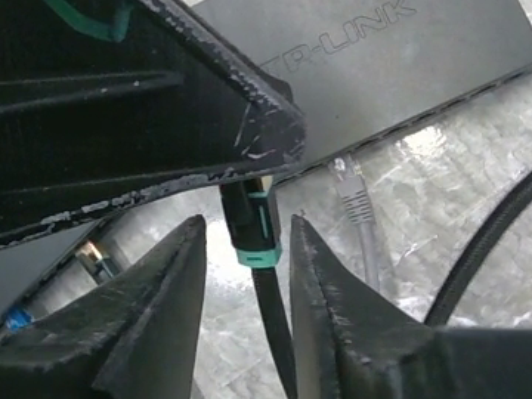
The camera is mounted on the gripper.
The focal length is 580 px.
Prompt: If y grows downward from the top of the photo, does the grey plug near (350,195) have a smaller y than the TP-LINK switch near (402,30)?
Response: no

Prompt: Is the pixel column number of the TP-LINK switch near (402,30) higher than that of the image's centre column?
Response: yes

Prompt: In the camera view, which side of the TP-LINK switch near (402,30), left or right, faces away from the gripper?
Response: right

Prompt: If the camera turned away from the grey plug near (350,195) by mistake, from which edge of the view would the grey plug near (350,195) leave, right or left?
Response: right

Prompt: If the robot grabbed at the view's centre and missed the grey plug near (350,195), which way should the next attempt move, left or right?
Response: right

